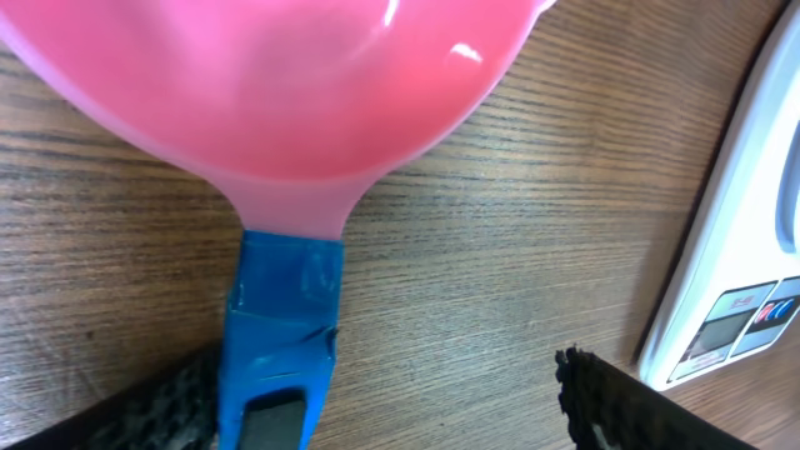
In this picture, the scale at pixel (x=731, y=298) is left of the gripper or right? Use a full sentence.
In this image, the scale at pixel (x=731, y=298) sits on the gripper's right.
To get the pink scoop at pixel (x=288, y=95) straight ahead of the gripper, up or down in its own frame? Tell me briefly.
It's up.
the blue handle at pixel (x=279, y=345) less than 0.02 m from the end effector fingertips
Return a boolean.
false
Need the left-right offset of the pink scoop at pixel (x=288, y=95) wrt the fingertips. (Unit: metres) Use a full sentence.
I need to move sideways to line up with the pink scoop at pixel (x=288, y=95), and the move is 0.020 m left.
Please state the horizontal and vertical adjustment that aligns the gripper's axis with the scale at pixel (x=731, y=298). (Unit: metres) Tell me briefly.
It's 0.156 m right and 0.041 m down.
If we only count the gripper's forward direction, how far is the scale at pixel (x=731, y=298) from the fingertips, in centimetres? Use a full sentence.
The forward distance from the fingertips along the gripper's pointing direction to the scale at pixel (x=731, y=298) is 8.4 cm.
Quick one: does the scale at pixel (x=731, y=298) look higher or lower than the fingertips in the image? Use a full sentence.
The scale at pixel (x=731, y=298) is higher in the image.
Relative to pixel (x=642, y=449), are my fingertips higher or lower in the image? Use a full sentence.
In the image, the fingertips appear higher than pixel (x=642, y=449).
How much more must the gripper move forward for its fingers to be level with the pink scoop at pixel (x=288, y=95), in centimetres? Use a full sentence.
Moving straight along its axis, the tool tip reaches the level of the pink scoop at pixel (x=288, y=95) after 0.9 cm.
